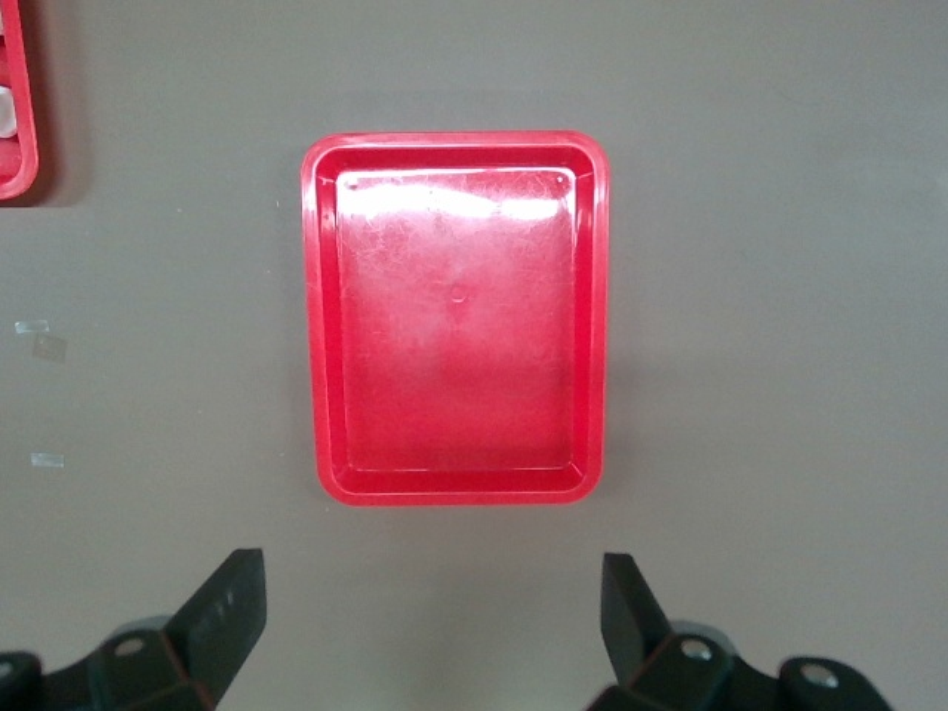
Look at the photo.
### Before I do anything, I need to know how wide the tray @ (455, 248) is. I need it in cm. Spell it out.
twenty-six centimetres

